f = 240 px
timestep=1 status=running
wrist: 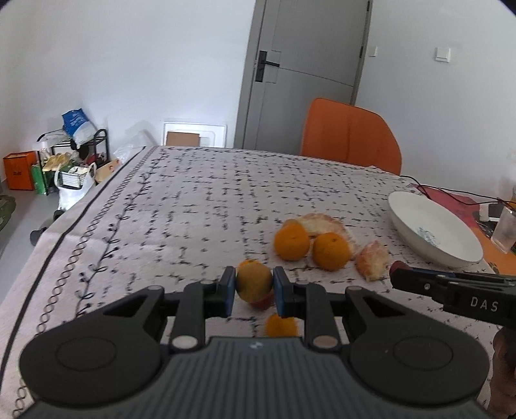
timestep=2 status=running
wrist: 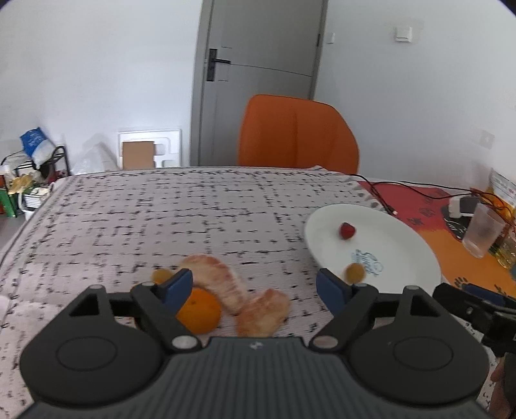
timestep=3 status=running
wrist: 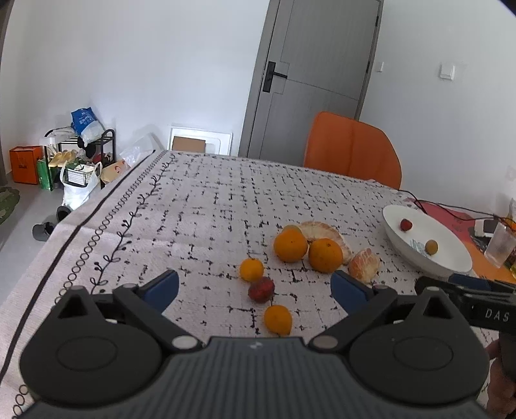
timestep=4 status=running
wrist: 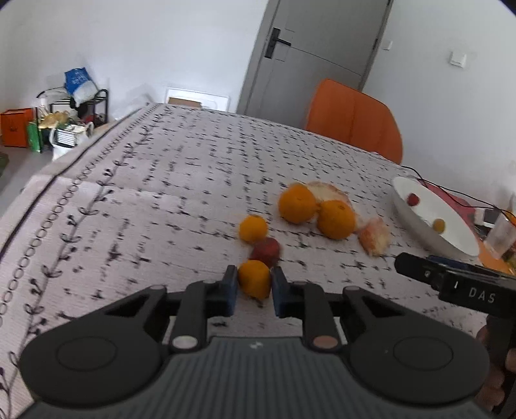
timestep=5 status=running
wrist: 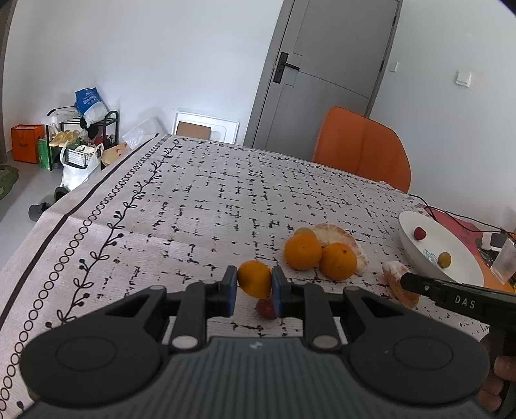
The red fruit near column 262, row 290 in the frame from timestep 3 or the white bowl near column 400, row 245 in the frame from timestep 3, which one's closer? red fruit
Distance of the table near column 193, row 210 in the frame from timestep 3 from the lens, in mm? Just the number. 328
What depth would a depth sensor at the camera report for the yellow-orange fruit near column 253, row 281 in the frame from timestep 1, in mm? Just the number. 134
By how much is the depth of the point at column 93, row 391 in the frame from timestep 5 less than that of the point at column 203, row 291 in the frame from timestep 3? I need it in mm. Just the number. 183
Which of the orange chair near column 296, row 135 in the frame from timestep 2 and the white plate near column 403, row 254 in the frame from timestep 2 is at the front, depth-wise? white plate
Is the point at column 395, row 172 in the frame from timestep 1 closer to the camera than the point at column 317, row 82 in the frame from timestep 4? yes
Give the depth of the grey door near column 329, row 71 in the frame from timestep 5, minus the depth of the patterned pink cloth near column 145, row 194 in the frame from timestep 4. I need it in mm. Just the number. 1229
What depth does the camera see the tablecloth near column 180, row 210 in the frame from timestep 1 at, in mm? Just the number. 296
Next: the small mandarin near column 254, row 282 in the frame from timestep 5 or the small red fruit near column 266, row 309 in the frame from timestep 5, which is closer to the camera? small mandarin
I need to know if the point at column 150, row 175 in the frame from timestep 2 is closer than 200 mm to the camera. no
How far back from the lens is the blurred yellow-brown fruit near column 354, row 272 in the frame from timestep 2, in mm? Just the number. 260
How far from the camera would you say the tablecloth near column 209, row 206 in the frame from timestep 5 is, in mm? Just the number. 292
